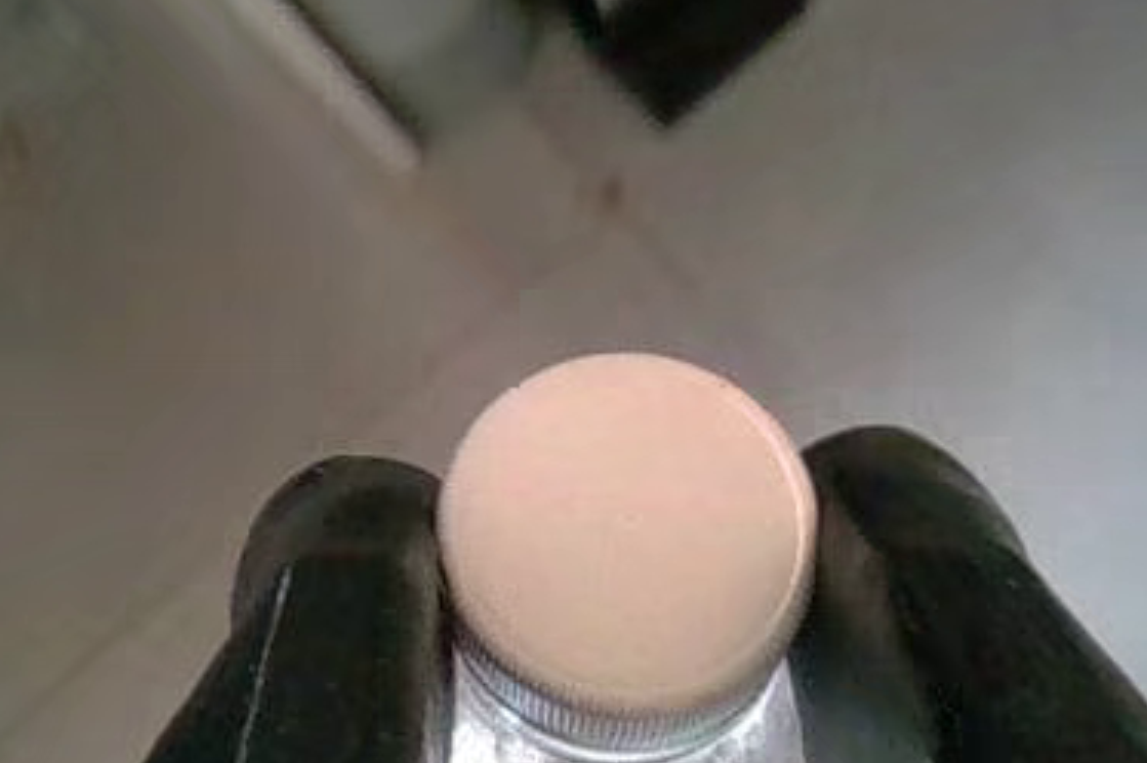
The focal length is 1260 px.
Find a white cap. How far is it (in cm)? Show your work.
Location: (625, 506)
Endpoints: (627, 355), (627, 746)
Apparent span = 746 - 355 = 391 px
Physical span ≈ 2.7 cm
Distance = focal length * physical span / apparent span = 1260 * 2.7 / 391 = 8.7 cm
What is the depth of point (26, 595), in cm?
84.7
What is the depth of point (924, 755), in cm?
6.7
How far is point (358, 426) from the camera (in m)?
0.794
